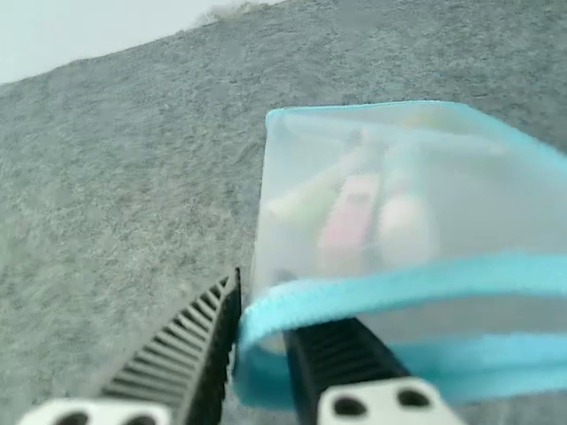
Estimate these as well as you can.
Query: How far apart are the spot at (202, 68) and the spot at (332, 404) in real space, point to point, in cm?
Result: ~31.1 centimetres
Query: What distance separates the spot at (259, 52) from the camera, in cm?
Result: ~33.4 centimetres
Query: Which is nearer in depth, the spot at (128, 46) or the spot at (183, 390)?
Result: The spot at (183, 390)
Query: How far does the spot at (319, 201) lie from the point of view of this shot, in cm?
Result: ~21.5 centimetres
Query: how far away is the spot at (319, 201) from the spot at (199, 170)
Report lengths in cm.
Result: ~9.5 centimetres
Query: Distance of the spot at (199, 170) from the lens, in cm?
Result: ~26.8 centimetres
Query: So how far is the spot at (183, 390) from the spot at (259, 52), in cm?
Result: ~30.6 centimetres
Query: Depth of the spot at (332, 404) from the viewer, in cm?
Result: ~7.5 centimetres
